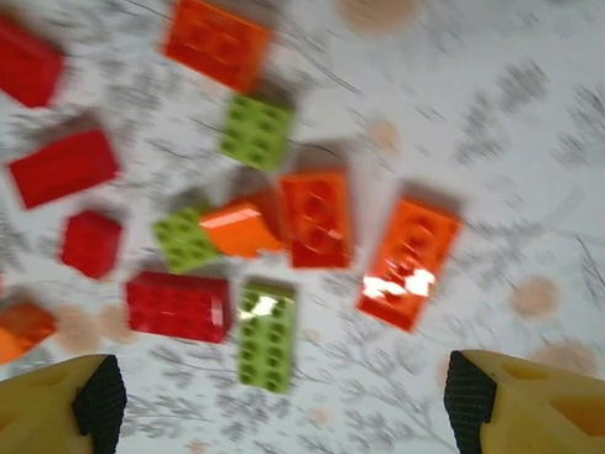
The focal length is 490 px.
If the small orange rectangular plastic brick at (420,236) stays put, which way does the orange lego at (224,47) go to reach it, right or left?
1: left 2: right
2: right

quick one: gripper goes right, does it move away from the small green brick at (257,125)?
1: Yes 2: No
1: Yes

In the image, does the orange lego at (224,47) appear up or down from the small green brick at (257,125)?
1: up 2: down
1: up

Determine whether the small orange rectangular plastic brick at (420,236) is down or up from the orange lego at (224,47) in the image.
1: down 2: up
1: down

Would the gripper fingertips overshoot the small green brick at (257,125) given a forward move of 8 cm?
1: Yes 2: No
2: No

